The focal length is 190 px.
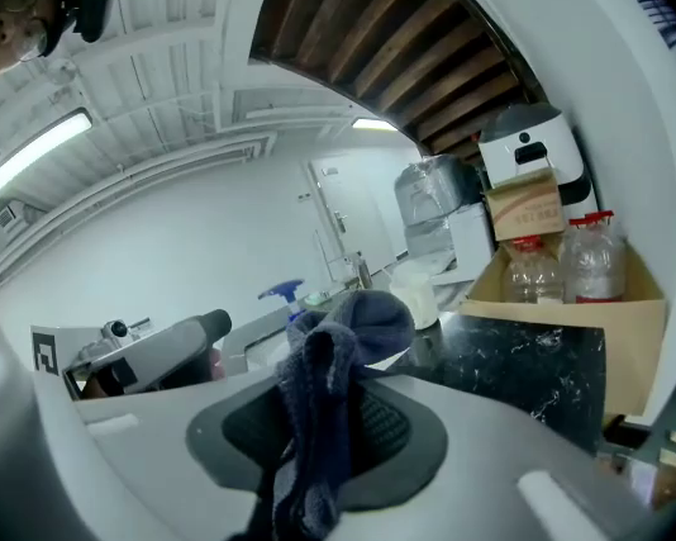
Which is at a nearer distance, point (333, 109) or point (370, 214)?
point (333, 109)

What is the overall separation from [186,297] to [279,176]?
6.401 ft

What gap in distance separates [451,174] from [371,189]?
84.71 inches

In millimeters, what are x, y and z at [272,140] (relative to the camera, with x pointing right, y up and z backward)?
(-803, 1656, -2051)

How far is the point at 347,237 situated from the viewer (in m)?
2.849

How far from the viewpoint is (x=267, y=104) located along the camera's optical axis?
1.719 meters

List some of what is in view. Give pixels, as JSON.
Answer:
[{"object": "cloth", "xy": [332, 361]}, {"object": "blue pump", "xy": [281, 293]}]

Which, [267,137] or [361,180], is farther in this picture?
[361,180]

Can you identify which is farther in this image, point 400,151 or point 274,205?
point 400,151

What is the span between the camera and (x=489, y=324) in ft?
0.929

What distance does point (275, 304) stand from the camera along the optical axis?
229.4 centimetres

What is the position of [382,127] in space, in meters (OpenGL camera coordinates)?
(0.782, 2.374, -2.721)

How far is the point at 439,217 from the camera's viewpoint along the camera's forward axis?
4.103 ft

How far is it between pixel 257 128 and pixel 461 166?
2.213m

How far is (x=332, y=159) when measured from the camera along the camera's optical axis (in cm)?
282.9

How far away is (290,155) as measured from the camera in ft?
8.213

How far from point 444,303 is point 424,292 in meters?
0.896

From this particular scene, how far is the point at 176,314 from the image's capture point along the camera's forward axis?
1.723m
